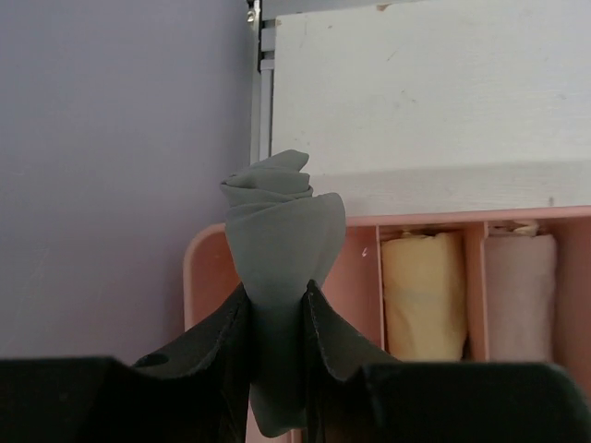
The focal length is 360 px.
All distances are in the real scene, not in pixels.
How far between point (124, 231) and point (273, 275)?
106 mm

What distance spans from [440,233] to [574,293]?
8.3cm

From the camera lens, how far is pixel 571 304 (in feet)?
0.70

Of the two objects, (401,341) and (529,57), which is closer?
(401,341)

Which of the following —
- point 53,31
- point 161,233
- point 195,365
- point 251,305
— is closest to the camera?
point 195,365

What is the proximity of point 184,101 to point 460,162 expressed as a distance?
0.670 ft

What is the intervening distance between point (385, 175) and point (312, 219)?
0.18 meters

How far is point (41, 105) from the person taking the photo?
0.14m

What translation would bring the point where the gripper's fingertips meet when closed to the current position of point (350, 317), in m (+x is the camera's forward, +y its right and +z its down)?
(0.129, 0.046, 0.047)

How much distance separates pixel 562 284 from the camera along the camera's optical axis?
218 mm

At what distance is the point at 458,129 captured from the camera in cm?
27.3

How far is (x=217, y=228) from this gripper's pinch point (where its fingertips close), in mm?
90

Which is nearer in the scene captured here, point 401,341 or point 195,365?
point 195,365

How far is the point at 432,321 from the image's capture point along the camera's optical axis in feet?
0.75

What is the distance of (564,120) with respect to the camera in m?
0.26

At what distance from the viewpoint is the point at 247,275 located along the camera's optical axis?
0.396 feet

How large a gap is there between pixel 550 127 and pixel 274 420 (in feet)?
0.89

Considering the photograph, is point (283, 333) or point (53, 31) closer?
point (283, 333)

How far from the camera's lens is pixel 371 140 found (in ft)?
0.94

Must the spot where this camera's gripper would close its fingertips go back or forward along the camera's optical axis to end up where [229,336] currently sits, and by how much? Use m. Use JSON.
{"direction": "back", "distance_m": 0.062}

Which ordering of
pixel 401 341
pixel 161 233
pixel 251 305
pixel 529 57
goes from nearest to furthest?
pixel 251 305
pixel 161 233
pixel 401 341
pixel 529 57

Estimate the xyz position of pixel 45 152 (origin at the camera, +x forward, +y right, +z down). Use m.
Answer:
(0.141, -0.101, -0.028)

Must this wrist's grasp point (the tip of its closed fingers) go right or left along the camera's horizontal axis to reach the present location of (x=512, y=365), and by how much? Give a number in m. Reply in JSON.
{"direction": "right", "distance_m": 0.028}

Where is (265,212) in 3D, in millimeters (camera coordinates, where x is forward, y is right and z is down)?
(118, -12, -4)

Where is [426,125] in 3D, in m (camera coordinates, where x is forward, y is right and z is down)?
(0.278, 0.097, -0.077)

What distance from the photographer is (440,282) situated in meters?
0.23

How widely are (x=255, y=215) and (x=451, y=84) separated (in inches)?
9.02
